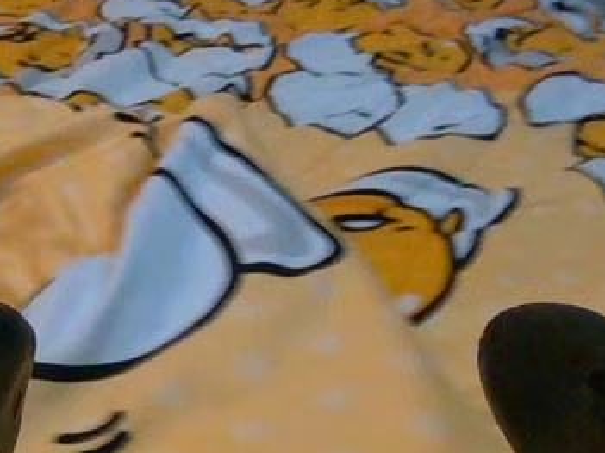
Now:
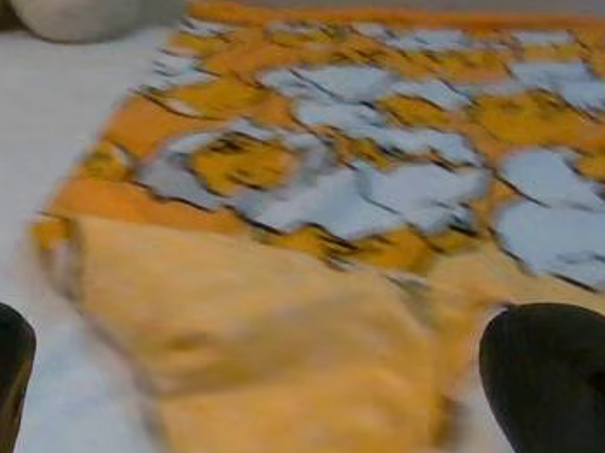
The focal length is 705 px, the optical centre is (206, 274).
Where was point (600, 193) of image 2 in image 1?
[372, 65]
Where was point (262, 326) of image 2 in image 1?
out of view
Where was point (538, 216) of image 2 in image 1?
[310, 82]
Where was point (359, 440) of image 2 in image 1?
[68, 240]
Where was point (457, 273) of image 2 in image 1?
hidden
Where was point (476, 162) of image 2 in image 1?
[264, 43]
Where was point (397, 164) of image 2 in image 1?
[188, 47]
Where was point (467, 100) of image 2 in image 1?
out of view
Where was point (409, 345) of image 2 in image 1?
[129, 160]
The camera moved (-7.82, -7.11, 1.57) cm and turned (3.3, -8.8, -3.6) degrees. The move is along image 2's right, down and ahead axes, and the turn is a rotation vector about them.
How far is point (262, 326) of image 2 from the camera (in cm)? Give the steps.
Same point in image 1: out of view, so can't triangulate
Depth by eye: about 36.2 cm
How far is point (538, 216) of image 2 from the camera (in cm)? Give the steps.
Same point in image 1: (310, 82)
Lens distortion: small
Corrected for the turn = (310, 82) rotated by (-3.3, 8.8, 3.6) degrees = (433, 129)
Parallax in x = 433 - 538 = -105 px
Pixels from centre = 433 - 206 = 227 px
Depth = (focal length * move right - pixels from centre * move ahead) / parallax = (705 * (-7.82) - 227 * 1.57) / (-105) = (-5513.1 - 356.39) / (-105) = -5869.49 / (-105) = 55.9 cm
